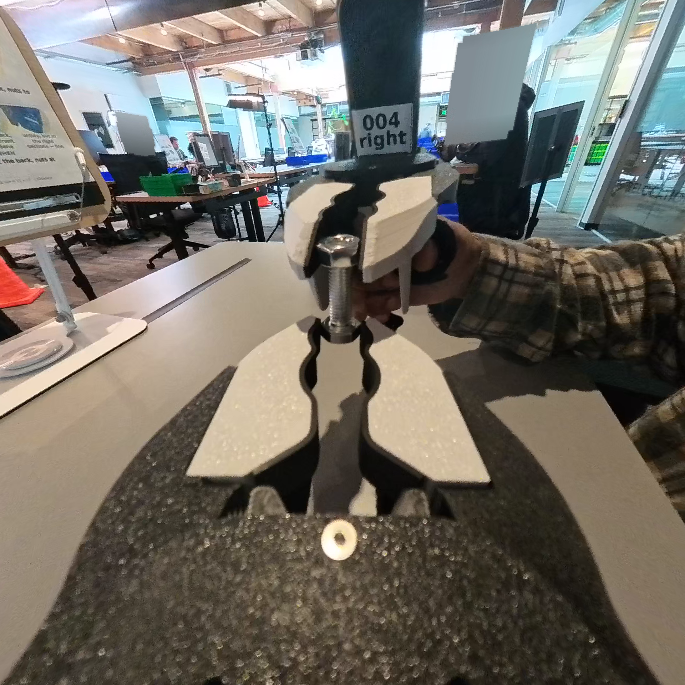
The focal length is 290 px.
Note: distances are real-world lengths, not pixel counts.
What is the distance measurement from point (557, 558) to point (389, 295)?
16.8cm

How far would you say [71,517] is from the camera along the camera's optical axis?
0.205m

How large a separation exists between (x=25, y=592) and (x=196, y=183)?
245.1 cm

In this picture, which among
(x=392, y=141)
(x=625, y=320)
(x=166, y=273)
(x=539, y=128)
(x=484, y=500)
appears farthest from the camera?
(x=539, y=128)

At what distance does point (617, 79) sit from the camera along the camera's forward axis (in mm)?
3453

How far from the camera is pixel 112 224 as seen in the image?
4346mm

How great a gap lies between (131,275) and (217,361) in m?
3.217

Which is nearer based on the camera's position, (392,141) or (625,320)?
(392,141)

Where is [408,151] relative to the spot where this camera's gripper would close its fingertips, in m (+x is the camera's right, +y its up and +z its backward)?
(0.047, 0.123, -0.056)

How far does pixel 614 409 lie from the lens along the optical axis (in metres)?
0.371

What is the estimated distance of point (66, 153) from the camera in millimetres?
352

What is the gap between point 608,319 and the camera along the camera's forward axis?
0.272 m

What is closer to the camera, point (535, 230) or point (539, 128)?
point (539, 128)

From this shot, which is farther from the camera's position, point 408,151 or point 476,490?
point 408,151

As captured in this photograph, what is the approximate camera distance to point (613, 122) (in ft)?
11.708

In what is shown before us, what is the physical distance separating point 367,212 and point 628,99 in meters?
4.560

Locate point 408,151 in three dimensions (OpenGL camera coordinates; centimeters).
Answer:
(4.6, 13.3, -20.0)

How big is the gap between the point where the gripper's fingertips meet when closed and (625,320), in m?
0.294

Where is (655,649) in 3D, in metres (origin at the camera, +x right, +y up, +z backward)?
(0.152, -0.148, -0.139)

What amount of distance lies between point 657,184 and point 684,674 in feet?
12.659

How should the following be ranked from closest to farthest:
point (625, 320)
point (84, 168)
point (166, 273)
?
point (625, 320), point (84, 168), point (166, 273)

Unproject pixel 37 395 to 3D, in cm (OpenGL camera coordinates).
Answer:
(-33.3, -5.8, -31.4)

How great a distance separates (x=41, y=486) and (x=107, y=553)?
0.274 meters

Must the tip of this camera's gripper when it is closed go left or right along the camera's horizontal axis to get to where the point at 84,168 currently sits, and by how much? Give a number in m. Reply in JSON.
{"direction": "left", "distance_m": 0.327}

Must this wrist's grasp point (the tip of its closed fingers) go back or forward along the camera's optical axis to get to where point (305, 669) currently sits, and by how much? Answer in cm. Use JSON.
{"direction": "back", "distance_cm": 10.7}

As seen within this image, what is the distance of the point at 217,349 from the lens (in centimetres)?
37.5

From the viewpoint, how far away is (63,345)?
385mm
